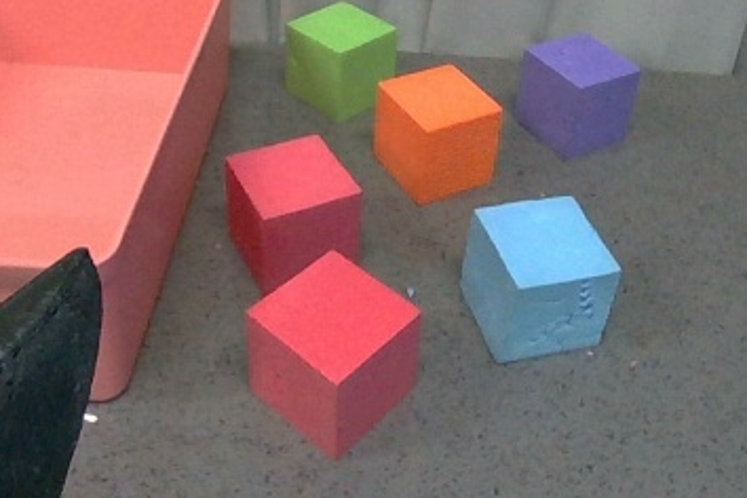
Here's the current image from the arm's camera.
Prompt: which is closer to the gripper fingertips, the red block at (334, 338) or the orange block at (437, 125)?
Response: the red block

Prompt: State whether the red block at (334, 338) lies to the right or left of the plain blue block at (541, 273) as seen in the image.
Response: left

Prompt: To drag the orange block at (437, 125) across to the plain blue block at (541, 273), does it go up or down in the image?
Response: down

